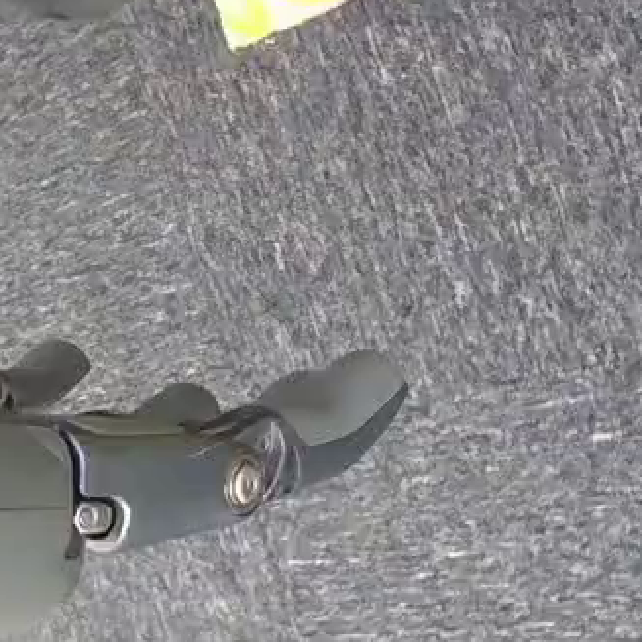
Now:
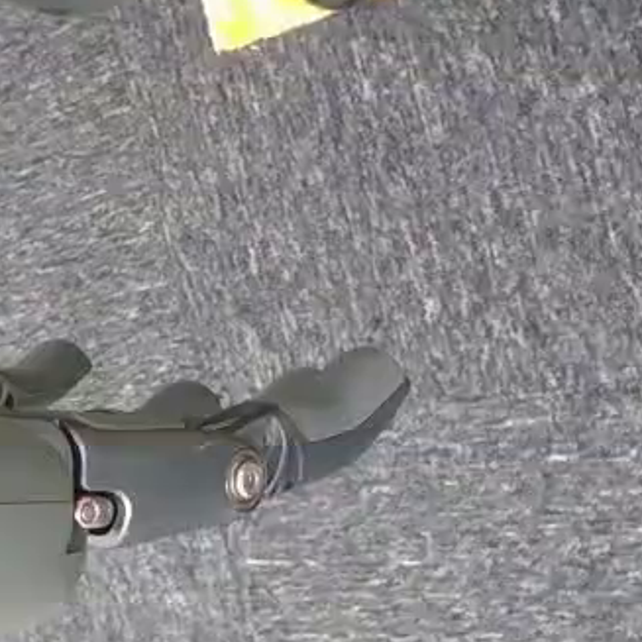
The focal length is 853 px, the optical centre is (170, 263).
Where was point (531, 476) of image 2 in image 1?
[575, 456]
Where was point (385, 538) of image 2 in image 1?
[429, 530]
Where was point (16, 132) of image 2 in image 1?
[35, 143]
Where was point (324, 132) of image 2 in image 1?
[344, 121]
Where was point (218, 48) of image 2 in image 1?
[233, 45]
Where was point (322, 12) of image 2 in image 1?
[335, 1]
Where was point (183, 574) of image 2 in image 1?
[224, 579]
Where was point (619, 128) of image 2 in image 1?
out of view
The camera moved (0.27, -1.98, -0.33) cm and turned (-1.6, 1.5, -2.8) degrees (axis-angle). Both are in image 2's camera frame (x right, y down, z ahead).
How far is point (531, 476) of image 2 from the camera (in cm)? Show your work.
In image 1: (575, 456)
Lens distortion: small
Corrected for the turn = (575, 456) rotated by (1.6, -1.5, 2.8) degrees = (536, 448)
Parallax in y = 448 - 476 = -28 px
Pixels from centre = 448 - 263 = 185 px
Depth = (focal length * move down - pixels from centre * move ahead) / parallax = (853 * (-1.98) - 185 * (-0.33)) / (-28) = (-1688.94 - (-61.05)) / (-28) = -1627.89 / (-28) = 58.1 cm
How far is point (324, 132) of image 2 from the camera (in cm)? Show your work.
In image 1: (344, 121)
Lens distortion: small
Corrected for the turn = (344, 121) rotated by (1.6, -1.5, 2.8) degrees = (329, 105)
Parallax in y = 105 - 132 = -27 px
Pixels from centre = 105 - 263 = -158 px
Depth = (focal length * move down - pixels from centre * move ahead) / parallax = (853 * (-1.98) - (-158) * (-0.33)) / (-27) = (-1688.94 - 52.14) / (-27) = -1741.08 / (-27) = 64.5 cm
